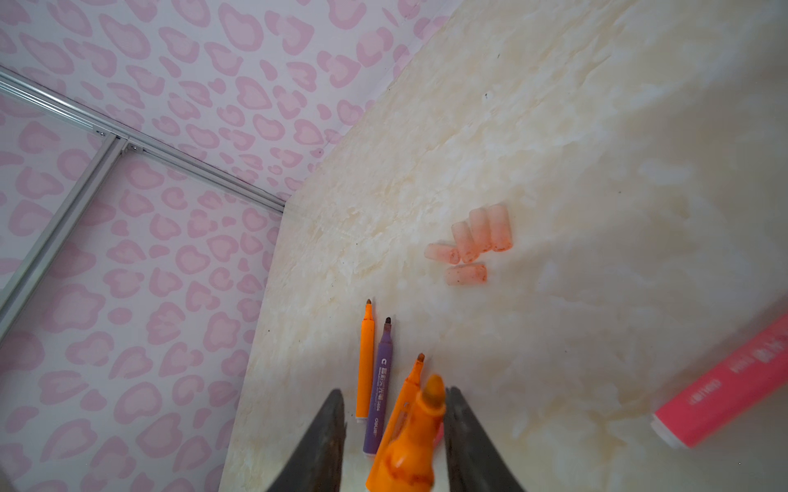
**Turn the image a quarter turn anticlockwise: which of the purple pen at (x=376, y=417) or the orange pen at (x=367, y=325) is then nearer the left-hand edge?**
the orange pen

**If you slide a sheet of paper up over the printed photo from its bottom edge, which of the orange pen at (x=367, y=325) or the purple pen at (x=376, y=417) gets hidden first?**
the purple pen

